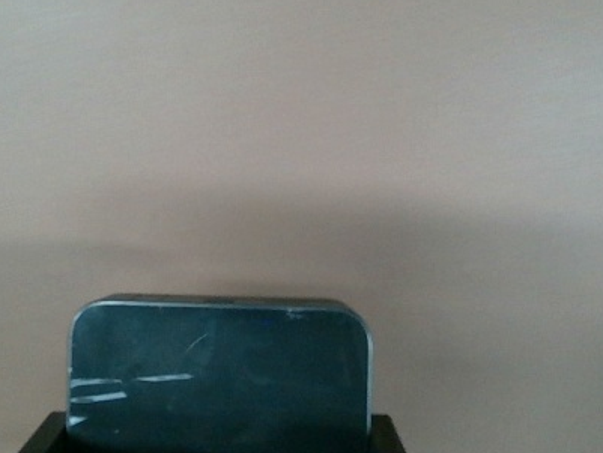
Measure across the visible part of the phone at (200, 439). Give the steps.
Actual span ≈ 7.0 cm
Endpoints: (69, 439), (367, 439)
Span in the image = 367 - 69 = 298 px
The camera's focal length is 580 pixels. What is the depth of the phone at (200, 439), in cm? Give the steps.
Depth = focal length × actual span / span in the image = 580 × 7.0 / 298 = 13.6 cm
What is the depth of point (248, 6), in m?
0.21
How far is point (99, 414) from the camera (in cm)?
13.5
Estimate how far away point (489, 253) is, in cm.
23.1
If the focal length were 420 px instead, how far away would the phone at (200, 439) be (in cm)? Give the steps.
Depth = focal length × actual span / span in the image = 420 × 7.0 / 298 = 9.9 cm
